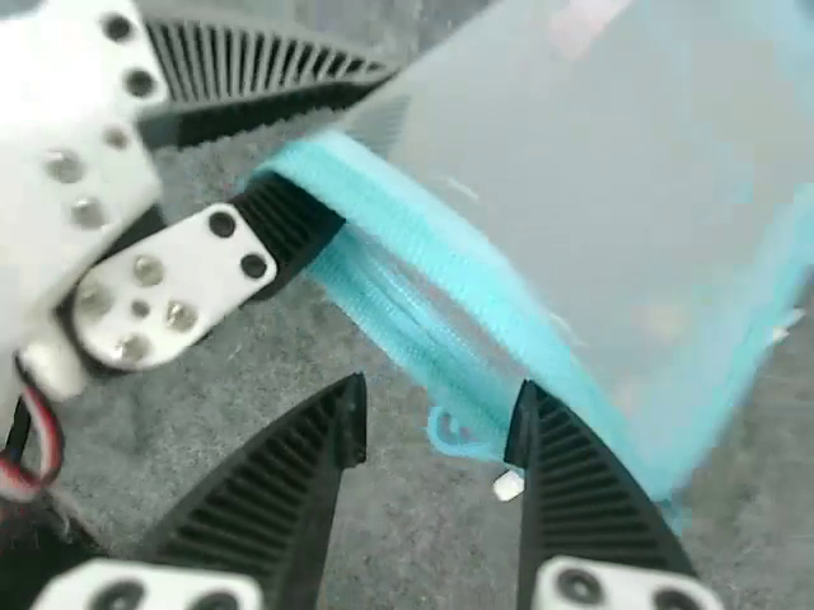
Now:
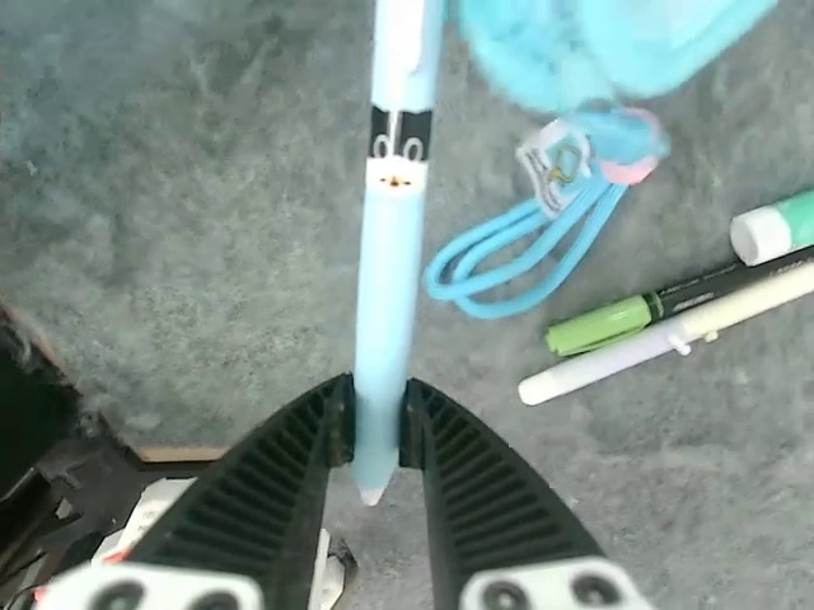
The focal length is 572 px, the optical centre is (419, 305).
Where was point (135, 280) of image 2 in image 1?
[153, 445]
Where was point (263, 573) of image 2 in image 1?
on the gripper
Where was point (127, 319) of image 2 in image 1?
[150, 482]
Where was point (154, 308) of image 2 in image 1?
[172, 468]
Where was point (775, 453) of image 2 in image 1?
[733, 505]
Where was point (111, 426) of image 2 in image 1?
hidden
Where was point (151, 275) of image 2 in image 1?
[167, 439]
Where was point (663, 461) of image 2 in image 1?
hidden
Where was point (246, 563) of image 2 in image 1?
on the gripper
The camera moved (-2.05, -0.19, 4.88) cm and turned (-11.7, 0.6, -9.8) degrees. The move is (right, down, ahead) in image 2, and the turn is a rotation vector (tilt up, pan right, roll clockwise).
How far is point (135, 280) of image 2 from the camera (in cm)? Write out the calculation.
Match in image 1: (153, 445)
Lens distortion: small
Corrected for the turn = (153, 445) rotated by (11.7, -0.6, 9.8) degrees = (141, 280)
Disparity in x = 141 - 135 = 6 px, too small to triangulate
Depth: about 22.3 cm
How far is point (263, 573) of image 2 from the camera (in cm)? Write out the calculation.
Match in image 1: it moves with the camera, so can't triangulate
Depth: about 8.0 cm
